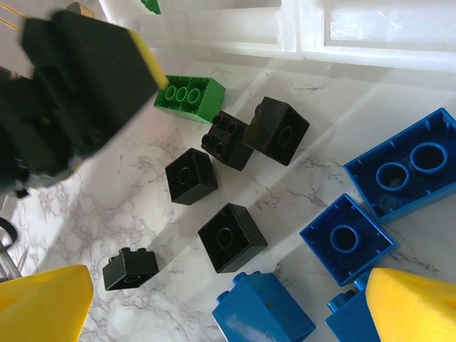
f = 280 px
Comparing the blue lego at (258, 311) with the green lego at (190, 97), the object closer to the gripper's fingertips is the blue lego.
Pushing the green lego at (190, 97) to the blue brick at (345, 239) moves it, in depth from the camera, closer
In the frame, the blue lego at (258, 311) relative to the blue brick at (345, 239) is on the left.
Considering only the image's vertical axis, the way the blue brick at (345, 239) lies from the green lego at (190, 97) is down.
